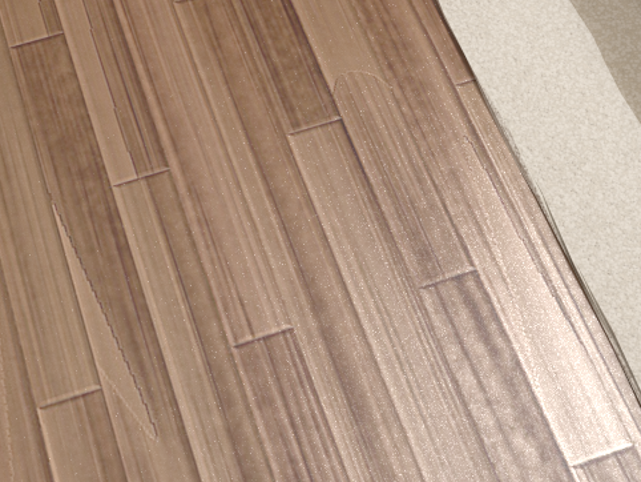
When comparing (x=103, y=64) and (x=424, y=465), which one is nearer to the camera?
(x=424, y=465)

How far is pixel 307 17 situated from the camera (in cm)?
178

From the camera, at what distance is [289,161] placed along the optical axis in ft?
5.43

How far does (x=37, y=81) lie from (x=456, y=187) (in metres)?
0.63

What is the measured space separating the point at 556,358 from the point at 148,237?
56 cm

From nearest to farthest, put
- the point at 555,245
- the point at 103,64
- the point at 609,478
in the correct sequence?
the point at 609,478 → the point at 555,245 → the point at 103,64

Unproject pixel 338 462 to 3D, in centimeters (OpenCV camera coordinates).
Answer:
(2, 27, 145)

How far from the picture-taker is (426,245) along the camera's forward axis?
159 centimetres

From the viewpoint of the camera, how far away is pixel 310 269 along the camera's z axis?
1575 millimetres

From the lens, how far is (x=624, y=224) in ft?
5.25

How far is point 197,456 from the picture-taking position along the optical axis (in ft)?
4.77

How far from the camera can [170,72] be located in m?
1.73

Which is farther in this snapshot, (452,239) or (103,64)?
(103,64)

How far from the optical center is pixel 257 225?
5.27ft

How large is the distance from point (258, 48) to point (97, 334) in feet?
1.65

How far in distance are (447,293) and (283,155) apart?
31cm

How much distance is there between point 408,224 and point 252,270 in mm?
223

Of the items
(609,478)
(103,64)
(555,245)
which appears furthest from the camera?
(103,64)

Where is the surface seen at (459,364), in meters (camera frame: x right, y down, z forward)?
(0.18, 0.16, 1.51)

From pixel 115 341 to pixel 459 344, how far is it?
445mm

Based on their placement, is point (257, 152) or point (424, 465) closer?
point (424, 465)

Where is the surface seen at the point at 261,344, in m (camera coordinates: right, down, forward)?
(-0.08, 0.13, 1.52)

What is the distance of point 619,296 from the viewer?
1.55 m
